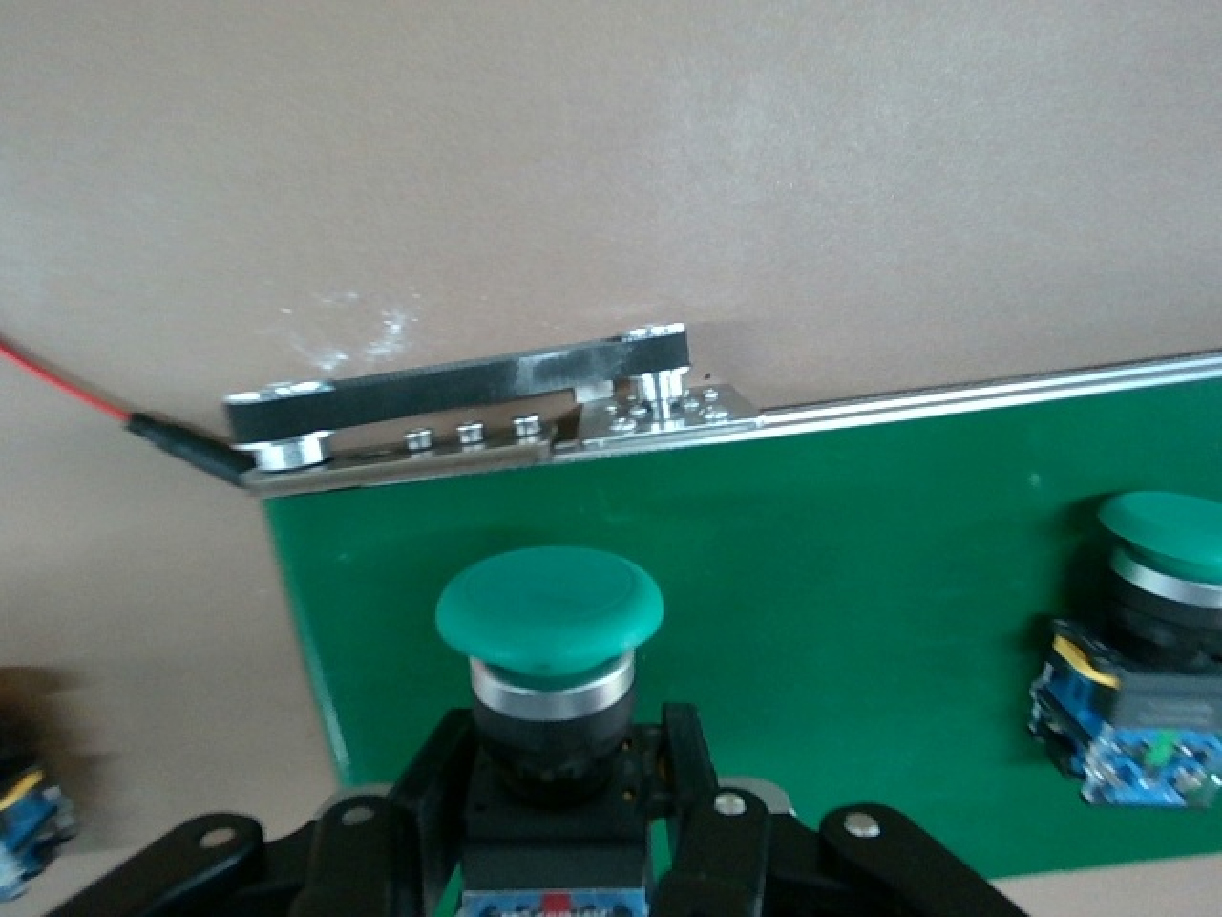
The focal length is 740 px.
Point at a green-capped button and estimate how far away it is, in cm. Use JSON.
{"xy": [545, 612], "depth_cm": 13.1}
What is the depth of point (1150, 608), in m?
0.179
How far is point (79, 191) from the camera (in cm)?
23.0
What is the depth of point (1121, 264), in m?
0.246
